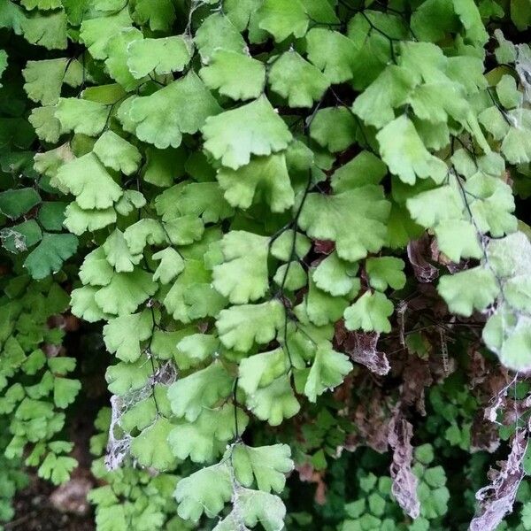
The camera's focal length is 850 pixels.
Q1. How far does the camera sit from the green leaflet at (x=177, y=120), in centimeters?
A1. 19.3cm

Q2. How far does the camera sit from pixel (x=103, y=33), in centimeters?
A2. 20.3cm

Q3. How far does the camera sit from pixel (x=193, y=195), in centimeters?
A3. 20.2cm

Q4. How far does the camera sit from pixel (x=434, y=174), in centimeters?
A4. 18.4cm

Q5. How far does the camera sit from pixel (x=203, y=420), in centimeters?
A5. 20.1cm

